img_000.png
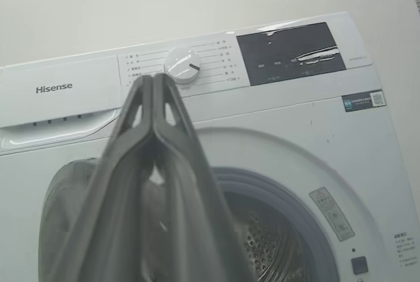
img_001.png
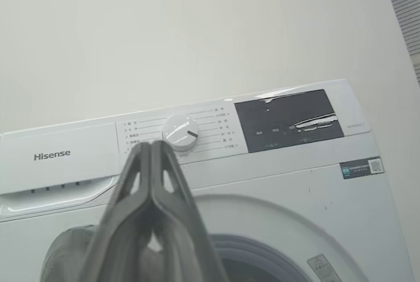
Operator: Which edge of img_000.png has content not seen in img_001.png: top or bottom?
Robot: Bottom.
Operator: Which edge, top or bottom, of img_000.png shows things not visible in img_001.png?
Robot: Bottom.
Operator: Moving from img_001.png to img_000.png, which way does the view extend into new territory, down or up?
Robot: Down.
